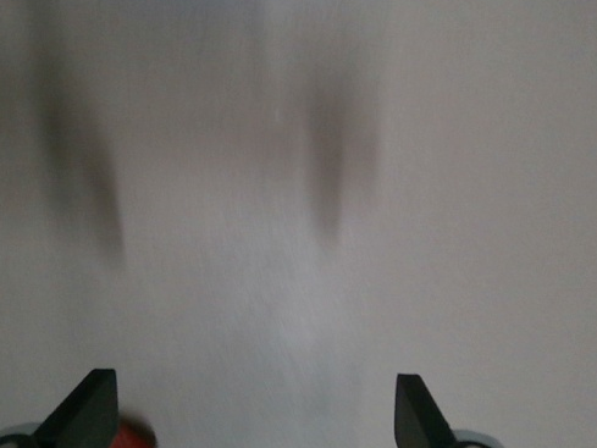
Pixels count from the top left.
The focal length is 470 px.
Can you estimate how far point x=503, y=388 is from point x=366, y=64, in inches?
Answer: 7.2 in
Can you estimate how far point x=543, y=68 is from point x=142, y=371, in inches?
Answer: 8.7 in
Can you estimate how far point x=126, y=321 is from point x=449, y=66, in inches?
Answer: 6.9 in
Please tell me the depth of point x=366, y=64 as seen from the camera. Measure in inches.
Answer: 7.4 in
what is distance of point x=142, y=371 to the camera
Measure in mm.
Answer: 219 mm
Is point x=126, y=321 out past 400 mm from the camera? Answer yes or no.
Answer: no
